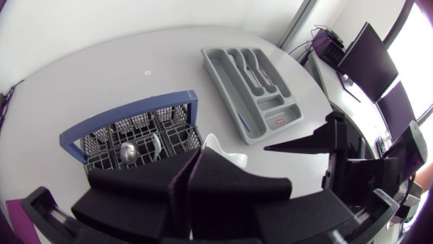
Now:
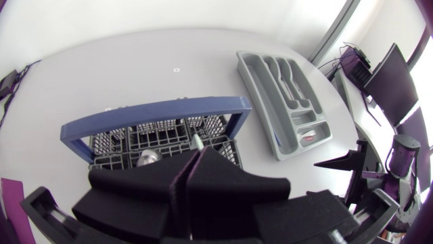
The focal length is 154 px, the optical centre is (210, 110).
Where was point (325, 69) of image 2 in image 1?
[297, 53]
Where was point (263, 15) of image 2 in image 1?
[228, 9]
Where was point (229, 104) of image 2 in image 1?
[178, 97]
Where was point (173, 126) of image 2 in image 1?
[144, 121]
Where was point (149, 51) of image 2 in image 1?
[122, 57]
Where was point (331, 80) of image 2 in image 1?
[305, 62]
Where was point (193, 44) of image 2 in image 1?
[162, 45]
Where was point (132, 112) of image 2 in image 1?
[109, 115]
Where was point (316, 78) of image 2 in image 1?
[286, 63]
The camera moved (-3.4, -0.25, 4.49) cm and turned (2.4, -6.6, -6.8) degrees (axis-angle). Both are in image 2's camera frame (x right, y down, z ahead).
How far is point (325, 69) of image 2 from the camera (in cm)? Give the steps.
Match in image 1: (297, 53)
Lens distortion: too large to triangulate
Depth by eye ≈ 109.4 cm
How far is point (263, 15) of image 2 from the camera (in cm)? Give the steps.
Match in image 1: (228, 9)
Lens distortion: too large to triangulate
Depth by eye ≈ 65.1 cm
